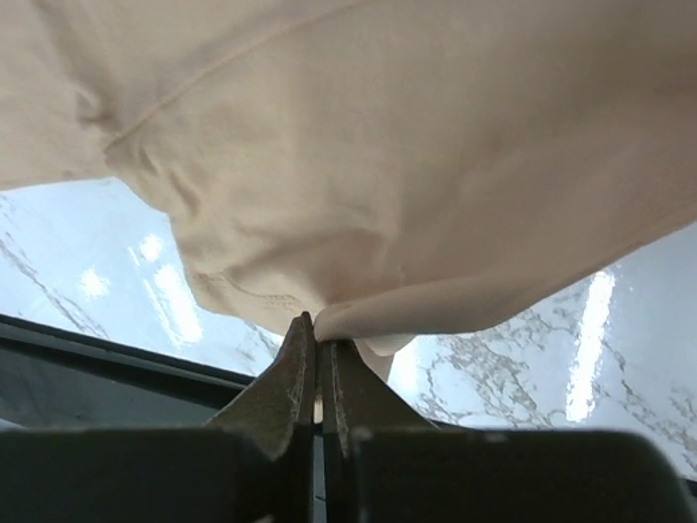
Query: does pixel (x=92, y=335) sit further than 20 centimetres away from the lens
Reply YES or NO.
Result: YES.
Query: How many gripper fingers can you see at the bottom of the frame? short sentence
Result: There are two gripper fingers.
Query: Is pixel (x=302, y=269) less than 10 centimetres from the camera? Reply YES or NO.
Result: NO.
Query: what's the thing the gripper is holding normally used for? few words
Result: Wearing as clothing
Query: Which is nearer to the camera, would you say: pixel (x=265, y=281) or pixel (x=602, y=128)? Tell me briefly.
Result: Of pixel (x=265, y=281) and pixel (x=602, y=128), the one in front from the camera's view is pixel (x=602, y=128).
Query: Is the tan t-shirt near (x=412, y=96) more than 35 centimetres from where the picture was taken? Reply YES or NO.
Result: NO.
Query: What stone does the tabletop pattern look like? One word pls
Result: Marble
